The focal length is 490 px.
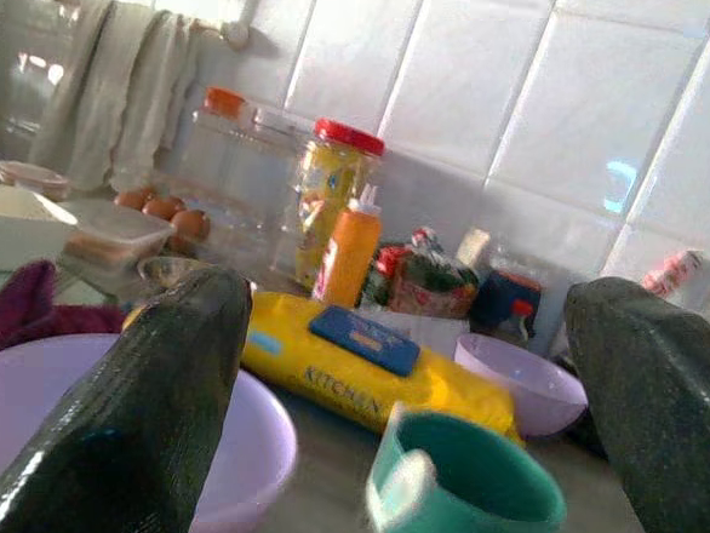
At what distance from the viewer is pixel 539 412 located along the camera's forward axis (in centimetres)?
44.0

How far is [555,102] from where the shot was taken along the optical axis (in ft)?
2.174

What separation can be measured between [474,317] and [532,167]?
0.228 metres

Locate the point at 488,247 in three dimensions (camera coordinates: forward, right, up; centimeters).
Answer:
(64.8, 17.6, 2.5)

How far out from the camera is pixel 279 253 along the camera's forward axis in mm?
714

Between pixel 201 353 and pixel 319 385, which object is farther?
pixel 319 385

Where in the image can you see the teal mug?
(469, 499)

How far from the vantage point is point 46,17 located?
106.5 centimetres

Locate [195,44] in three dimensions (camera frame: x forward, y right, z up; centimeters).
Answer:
(88.1, -28.8, 40.2)

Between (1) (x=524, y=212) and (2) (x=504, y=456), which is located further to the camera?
(1) (x=524, y=212)

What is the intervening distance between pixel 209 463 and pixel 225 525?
115mm

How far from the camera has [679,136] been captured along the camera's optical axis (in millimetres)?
602

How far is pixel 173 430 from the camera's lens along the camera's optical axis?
66 mm

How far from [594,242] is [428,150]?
260mm

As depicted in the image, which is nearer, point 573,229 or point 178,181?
point 573,229

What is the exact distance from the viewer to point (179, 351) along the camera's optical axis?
6.8 centimetres

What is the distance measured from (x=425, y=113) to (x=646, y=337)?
0.699 meters

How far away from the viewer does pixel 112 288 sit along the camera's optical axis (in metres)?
0.451
